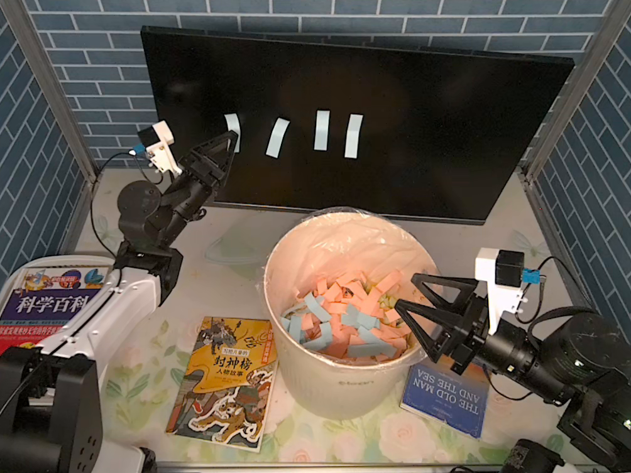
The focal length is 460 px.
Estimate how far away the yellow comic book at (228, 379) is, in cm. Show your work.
Edges: (186, 370), (271, 388)
True size: about 16.9 cm
Size in the image = sqrt((271 - 186)^2 + (388 - 370)^2) = 87 px
Distance from the camera = focal length * true size / size in the image = 460 * 16.9 / 87 = 89.4 cm
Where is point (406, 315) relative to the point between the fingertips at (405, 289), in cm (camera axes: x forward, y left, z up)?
-3.1, 0.6, -2.5
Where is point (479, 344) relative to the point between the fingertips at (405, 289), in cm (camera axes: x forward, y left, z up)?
-8.0, -6.1, -4.5
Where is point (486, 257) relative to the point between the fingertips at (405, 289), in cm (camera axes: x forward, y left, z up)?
-7.6, -7.0, 4.9
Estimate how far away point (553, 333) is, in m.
0.483
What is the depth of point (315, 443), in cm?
80.9
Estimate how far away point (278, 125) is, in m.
0.751
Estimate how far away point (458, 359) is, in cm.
52.5
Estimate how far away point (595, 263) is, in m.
1.030
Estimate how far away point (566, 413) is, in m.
0.504
